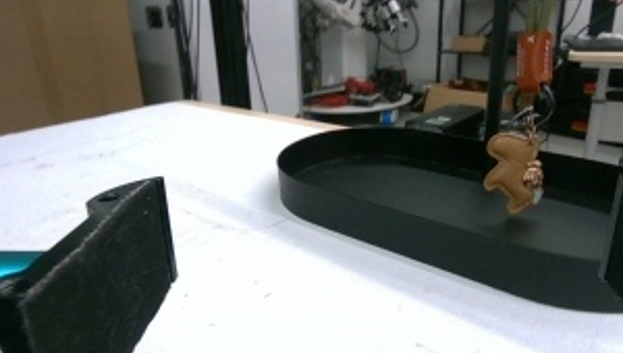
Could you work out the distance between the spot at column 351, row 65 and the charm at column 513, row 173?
That's roughly 336.7 centimeters.
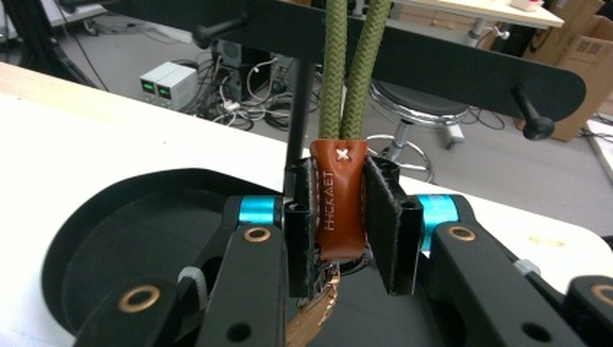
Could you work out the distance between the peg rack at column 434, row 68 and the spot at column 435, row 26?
That's roughly 189.7 centimeters.
